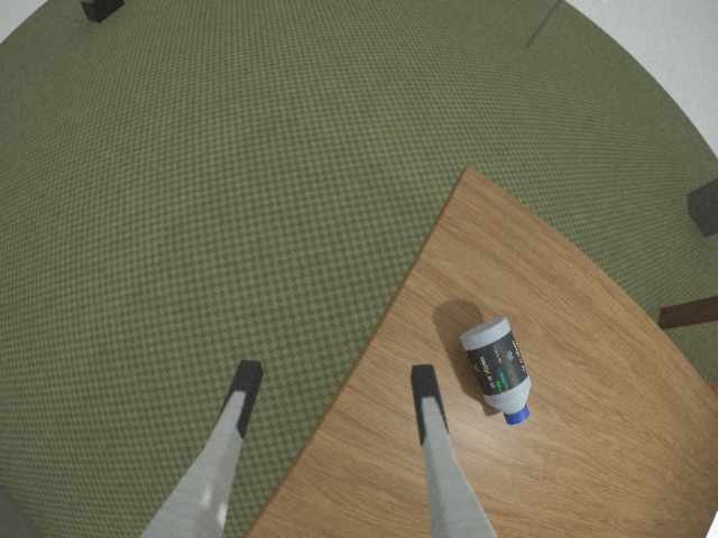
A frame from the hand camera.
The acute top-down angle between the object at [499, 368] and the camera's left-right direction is 66°.
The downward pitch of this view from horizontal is 74°.
